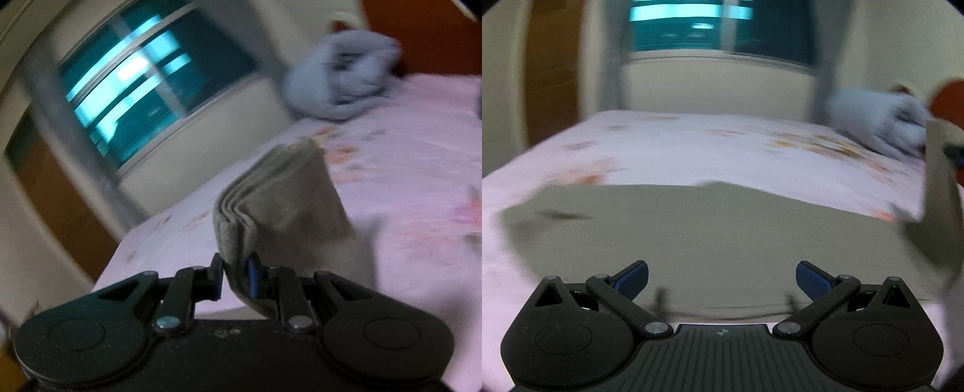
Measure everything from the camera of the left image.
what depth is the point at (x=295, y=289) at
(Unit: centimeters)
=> The point at (x=295, y=289) sits about 7.9 cm away.
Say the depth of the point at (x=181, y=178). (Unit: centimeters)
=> I'd say 185.7 cm.
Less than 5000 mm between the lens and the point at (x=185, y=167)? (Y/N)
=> Y
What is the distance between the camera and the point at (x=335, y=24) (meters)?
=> That's 0.896 m.
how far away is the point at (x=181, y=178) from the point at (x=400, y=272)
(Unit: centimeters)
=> Approximately 179.0 cm.
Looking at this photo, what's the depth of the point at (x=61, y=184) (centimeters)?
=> About 181.0 cm.
